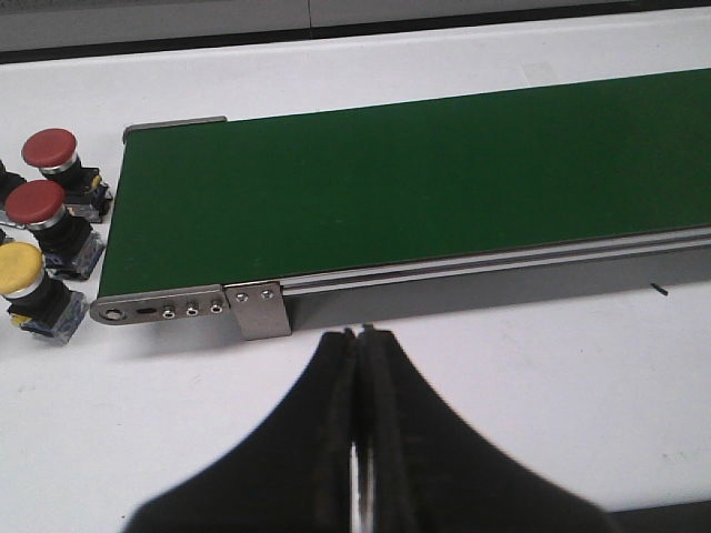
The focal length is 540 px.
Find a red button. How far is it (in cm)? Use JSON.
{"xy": [50, 147], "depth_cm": 40.3}
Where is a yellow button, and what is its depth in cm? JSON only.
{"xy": [20, 260], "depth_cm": 34.3}
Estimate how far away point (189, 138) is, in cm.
41.2
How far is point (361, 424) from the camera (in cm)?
10.2
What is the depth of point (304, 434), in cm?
7.5
